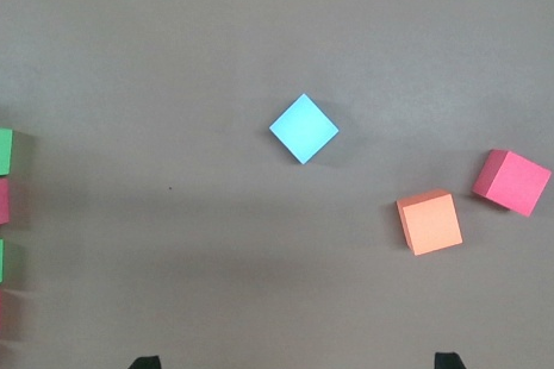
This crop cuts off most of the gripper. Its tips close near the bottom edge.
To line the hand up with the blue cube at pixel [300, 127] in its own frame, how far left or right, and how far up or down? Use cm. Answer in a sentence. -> Move the gripper 1.9 centimetres to the left and 9.4 centimetres up.
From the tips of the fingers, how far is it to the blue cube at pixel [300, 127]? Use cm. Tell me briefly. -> I estimate 40.8 centimetres.
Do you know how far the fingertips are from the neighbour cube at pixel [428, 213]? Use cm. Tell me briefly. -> That's about 41.4 centimetres.
